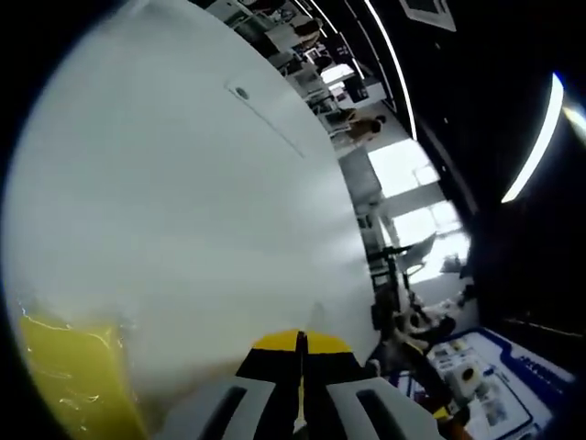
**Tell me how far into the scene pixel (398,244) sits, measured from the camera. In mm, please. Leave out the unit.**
4081

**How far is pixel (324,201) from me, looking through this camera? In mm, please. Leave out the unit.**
526

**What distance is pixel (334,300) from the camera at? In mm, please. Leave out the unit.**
366

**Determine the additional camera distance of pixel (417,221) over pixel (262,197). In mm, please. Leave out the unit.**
3685

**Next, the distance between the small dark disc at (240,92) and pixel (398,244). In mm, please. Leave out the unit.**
4622

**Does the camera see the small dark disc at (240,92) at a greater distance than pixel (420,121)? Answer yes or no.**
No.

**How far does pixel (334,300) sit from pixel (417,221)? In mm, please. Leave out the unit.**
4626

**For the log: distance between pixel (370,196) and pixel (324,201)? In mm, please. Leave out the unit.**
1125

